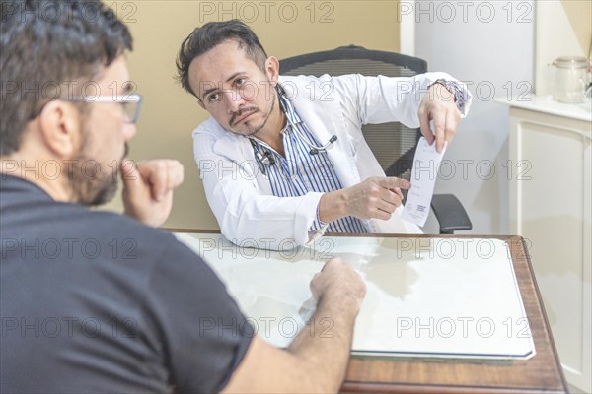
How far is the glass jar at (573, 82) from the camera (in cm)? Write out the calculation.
Edges: (571, 56), (571, 103)
Real span ≈ 15.6 cm
Apparent span = 103 - 56 = 47 px
Focal length ≈ 790 px
Distance = focal length × real span / apparent span = 790 × 15.6 / 47 = 262.2 cm
